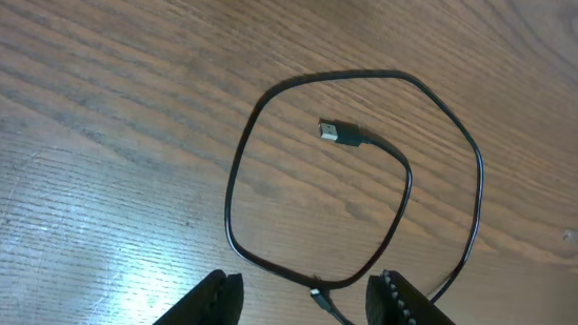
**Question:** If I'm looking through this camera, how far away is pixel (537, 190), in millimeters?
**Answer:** Looks like 360 mm.

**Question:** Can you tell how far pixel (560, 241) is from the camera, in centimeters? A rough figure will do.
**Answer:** It's roughly 39 cm from the lens.

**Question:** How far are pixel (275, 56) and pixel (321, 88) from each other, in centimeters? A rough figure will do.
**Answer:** Close to 4 cm.

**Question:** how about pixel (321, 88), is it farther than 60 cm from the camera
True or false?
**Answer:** False

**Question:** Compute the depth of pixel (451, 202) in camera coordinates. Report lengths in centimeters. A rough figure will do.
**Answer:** I'd say 32 cm.

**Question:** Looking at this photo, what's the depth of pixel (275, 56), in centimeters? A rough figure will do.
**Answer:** About 24 cm from the camera.

